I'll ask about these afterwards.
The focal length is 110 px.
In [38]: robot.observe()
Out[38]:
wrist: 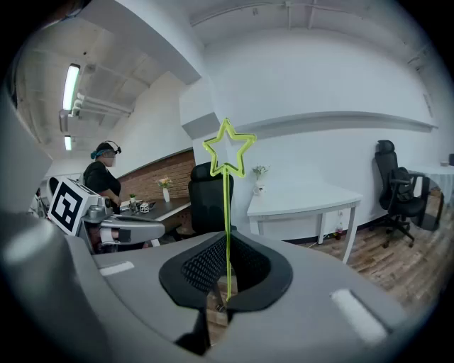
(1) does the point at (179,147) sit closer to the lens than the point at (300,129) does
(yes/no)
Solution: No
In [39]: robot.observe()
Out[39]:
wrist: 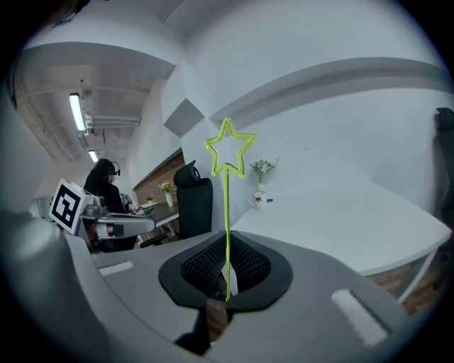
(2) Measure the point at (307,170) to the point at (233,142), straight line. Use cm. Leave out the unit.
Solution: 61.0
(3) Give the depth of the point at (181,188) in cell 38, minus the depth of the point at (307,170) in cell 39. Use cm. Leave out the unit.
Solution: 100.2
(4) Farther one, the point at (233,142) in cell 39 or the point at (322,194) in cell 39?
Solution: point at (233,142) in cell 39
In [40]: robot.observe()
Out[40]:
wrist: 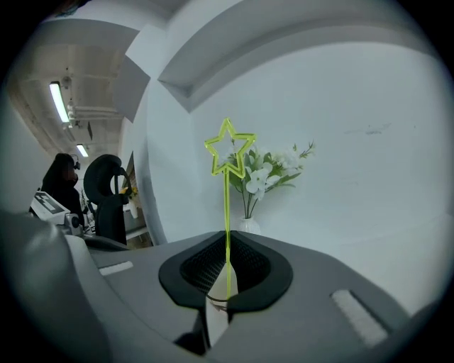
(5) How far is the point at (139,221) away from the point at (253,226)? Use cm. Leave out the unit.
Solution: 109.3
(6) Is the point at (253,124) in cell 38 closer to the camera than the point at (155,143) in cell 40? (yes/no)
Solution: No
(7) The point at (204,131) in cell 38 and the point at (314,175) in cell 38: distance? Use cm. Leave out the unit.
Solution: 130.4
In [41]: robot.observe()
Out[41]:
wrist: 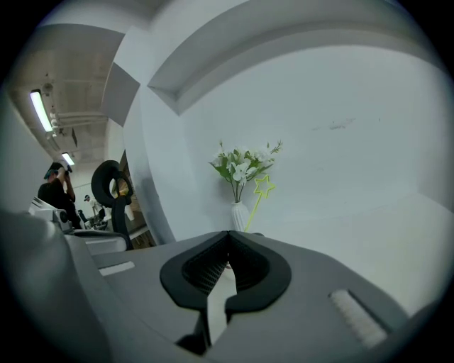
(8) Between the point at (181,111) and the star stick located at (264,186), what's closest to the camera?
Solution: star stick located at (264,186)
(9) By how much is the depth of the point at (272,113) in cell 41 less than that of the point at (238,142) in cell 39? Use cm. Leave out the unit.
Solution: 56.3
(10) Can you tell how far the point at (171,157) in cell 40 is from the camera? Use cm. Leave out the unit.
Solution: 36.1
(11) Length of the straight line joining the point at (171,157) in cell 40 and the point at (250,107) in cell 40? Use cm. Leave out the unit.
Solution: 31.5
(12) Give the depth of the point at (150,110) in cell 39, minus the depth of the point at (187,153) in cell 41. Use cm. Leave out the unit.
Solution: 108.4
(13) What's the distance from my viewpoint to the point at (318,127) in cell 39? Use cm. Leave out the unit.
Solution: 51.1
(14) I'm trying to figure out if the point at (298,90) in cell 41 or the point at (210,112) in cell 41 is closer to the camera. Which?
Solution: point at (298,90) in cell 41
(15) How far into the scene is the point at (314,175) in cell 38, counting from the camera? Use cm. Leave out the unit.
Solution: 97.7
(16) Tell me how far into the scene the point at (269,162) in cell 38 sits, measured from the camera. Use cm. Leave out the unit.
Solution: 113.1
